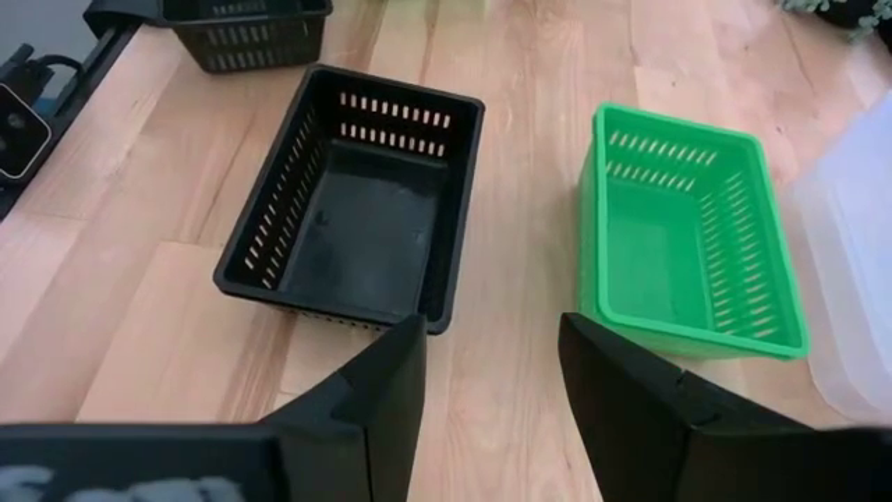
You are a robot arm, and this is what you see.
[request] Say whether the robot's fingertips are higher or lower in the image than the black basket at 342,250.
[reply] The robot's fingertips are lower in the image.
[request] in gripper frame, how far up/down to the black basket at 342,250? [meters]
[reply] In the tool frame, the vertical correction needed to align with the black basket at 342,250 is 0.042 meters down.
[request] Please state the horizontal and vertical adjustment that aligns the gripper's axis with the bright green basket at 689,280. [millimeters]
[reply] To center the bright green basket at 689,280 on the tool axis, the gripper moves 150 millimeters to the right and 68 millimeters down.
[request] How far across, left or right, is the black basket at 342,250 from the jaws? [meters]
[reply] 0.078 meters to the left to line up with the black basket at 342,250.
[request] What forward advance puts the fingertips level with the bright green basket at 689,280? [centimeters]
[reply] The bright green basket at 689,280: 18.3 centimeters.
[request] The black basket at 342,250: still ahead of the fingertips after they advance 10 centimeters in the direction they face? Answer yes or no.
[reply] yes
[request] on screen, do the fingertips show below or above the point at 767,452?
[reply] In the photo, the fingertips are above the point at 767,452.
